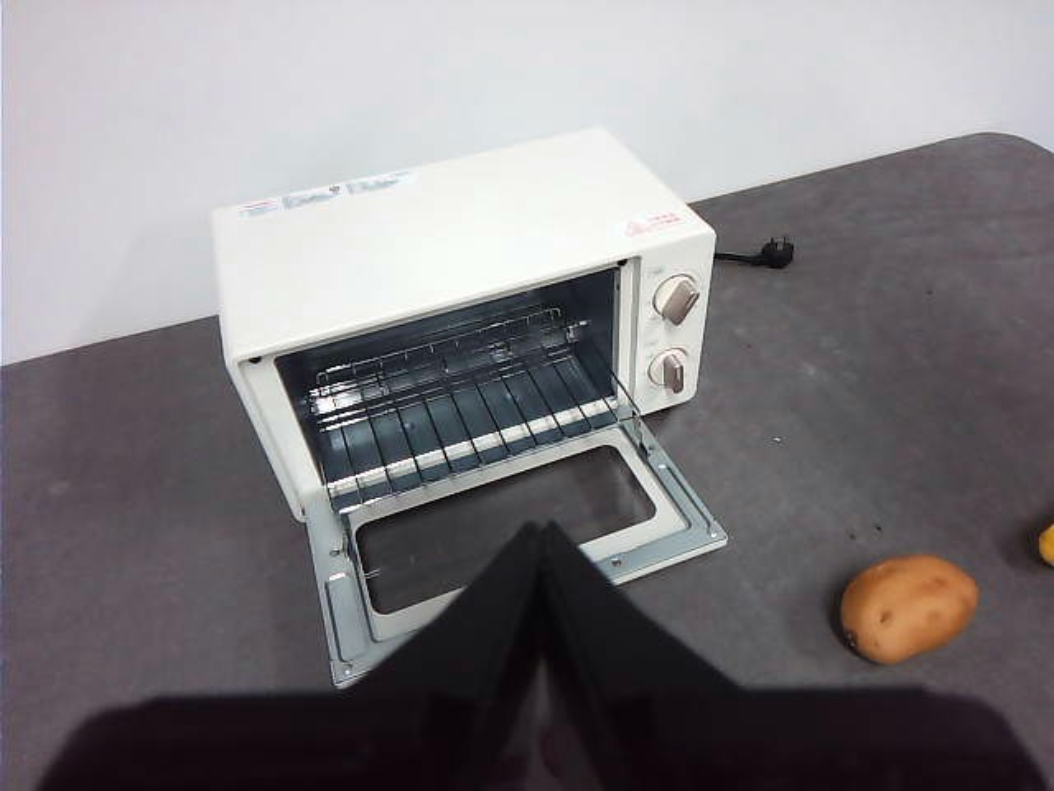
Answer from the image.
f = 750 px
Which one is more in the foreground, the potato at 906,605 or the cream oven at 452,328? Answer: the potato
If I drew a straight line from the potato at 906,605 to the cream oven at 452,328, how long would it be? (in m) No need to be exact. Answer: 0.44m
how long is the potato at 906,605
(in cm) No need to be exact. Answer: 9cm
